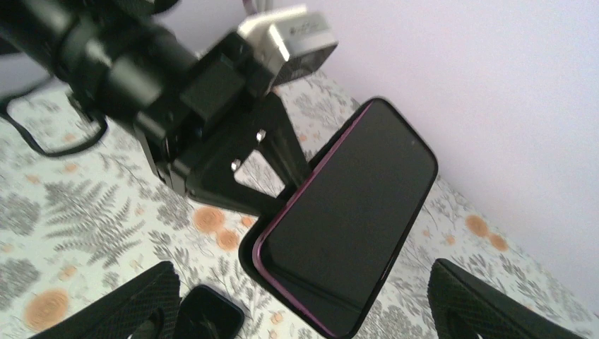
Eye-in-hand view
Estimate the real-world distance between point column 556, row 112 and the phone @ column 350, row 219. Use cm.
~38.2 centimeters

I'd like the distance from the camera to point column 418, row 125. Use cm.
~55.4 centimeters

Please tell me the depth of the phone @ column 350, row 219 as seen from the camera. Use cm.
~17.2 centimeters

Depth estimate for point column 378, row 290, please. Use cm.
~16.7 centimeters

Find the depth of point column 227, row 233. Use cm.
~41.8 centimeters

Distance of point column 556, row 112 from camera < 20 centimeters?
nope

